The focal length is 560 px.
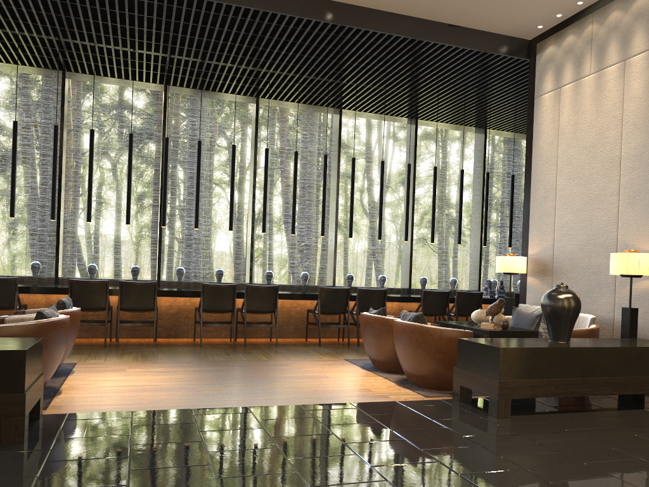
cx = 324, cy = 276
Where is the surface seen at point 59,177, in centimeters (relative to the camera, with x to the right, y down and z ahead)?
(-404, -151, 857)

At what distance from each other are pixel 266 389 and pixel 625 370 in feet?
9.59

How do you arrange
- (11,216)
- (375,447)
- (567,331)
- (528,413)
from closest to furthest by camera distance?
1. (375,447)
2. (528,413)
3. (567,331)
4. (11,216)

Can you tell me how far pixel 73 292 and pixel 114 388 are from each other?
2715mm

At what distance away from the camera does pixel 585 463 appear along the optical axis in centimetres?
314

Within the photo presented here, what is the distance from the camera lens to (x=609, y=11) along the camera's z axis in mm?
6155

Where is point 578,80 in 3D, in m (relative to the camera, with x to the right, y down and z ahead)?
(2.97, -2.29, 6.55)

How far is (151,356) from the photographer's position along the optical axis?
20.9ft

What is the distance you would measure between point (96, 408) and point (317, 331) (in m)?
4.91

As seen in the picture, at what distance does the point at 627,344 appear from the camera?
4694 mm

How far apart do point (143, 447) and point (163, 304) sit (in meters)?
4.99

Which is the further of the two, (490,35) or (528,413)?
(490,35)

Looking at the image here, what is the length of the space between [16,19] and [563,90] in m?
6.79

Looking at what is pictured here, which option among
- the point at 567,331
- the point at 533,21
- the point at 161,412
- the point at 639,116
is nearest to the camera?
the point at 161,412

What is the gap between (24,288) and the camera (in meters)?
7.07

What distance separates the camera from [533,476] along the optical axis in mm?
2903

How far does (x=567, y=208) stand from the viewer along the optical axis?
665cm

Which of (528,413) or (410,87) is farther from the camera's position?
(410,87)

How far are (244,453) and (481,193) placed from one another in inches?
352

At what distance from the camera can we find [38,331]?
4.03 meters

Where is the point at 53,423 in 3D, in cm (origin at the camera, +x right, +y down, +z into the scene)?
(-170, 92, 353)

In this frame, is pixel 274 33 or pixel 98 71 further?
pixel 98 71

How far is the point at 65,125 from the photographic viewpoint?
8.76 meters
